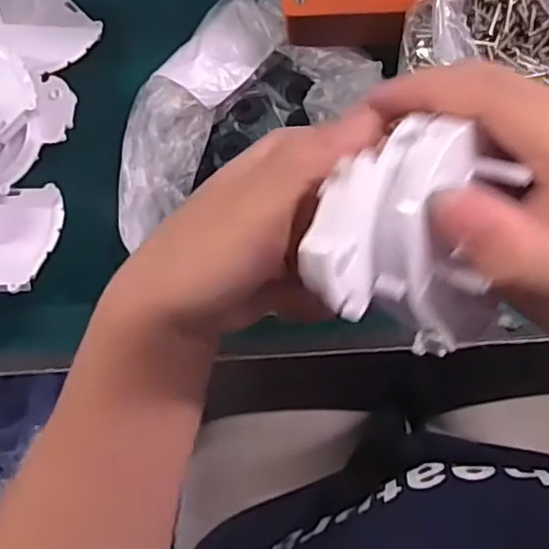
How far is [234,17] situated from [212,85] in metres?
0.052

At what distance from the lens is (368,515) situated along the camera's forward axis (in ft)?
1.045

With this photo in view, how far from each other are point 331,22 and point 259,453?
0.334 meters

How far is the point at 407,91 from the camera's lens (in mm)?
183

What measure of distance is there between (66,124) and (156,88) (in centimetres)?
5.6

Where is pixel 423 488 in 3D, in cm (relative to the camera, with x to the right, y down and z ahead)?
(7.5, 10.0, 32.2)

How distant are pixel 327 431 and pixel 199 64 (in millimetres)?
306

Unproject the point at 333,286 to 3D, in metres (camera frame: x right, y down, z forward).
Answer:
(0.016, 0.002, 0.167)

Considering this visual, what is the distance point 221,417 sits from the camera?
523 mm

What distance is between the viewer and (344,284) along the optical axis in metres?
0.169

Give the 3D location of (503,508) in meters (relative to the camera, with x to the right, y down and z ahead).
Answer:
(0.103, 0.100, 0.291)

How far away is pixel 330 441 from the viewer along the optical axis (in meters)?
0.519

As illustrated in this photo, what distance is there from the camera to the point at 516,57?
28.9 centimetres

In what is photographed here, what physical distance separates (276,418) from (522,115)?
15.09 inches

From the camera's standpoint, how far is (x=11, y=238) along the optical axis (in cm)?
37.7

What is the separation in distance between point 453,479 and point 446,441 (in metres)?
0.194

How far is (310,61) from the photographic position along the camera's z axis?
13.73 inches

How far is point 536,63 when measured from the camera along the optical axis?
28.7cm
